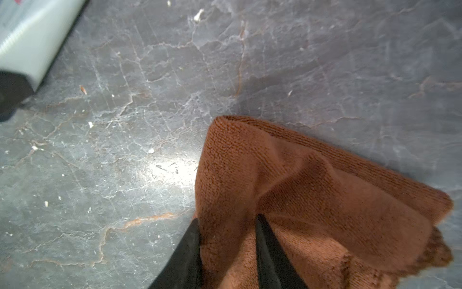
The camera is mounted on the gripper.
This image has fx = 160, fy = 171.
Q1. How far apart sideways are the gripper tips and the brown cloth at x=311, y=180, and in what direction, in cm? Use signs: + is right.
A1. 5.3

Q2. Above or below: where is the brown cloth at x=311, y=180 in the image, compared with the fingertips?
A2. above

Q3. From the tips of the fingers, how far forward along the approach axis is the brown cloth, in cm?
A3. 2.0

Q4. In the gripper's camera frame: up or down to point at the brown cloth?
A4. up

